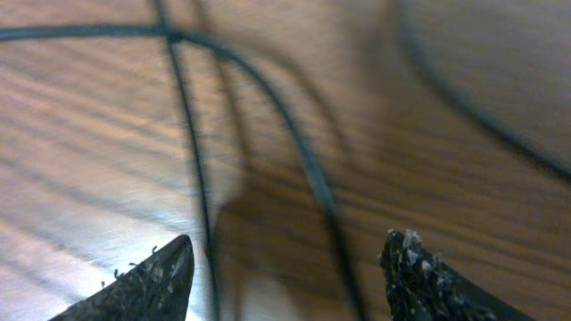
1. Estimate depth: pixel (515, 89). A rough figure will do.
About 13 cm from the camera.
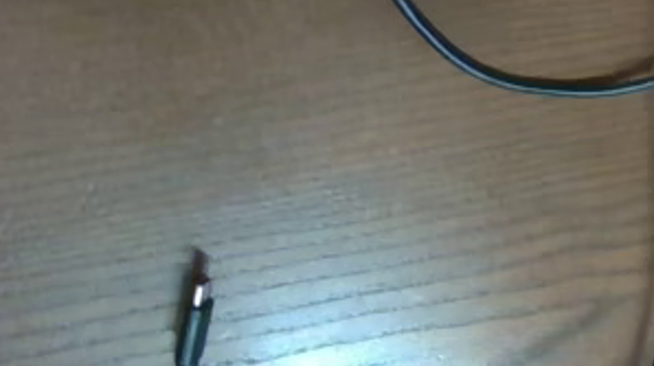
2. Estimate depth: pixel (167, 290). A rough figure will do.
About 25 cm from the camera.
